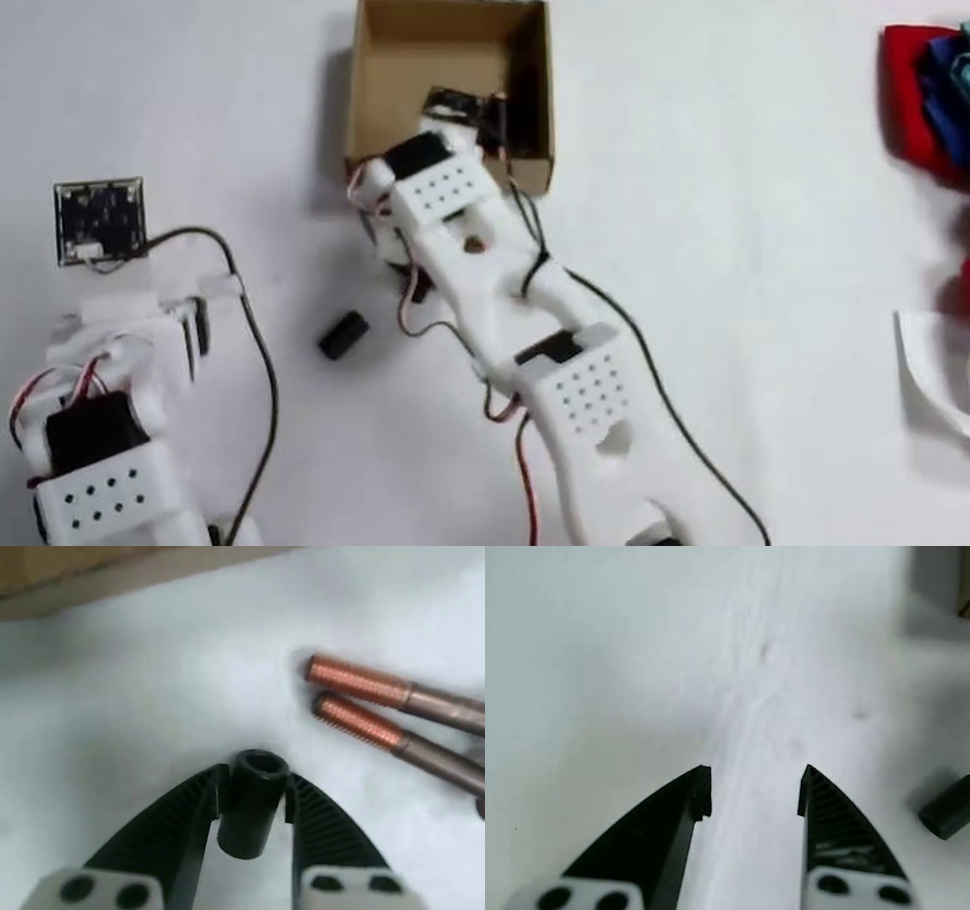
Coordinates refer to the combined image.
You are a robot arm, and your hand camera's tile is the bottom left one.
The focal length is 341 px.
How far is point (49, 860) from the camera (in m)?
0.14
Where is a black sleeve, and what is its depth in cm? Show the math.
Pixel: (251, 811)
Edges: (225, 796), (275, 811)
Size in the image = √((275 − 225)² + (811 − 796)²) = 52 px
True size ≈ 1.8 cm
Distance = focal length × true size / size in the image = 341 × 1.8 / 52 = 11.8 cm
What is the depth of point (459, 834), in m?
0.12
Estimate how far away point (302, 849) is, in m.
0.09
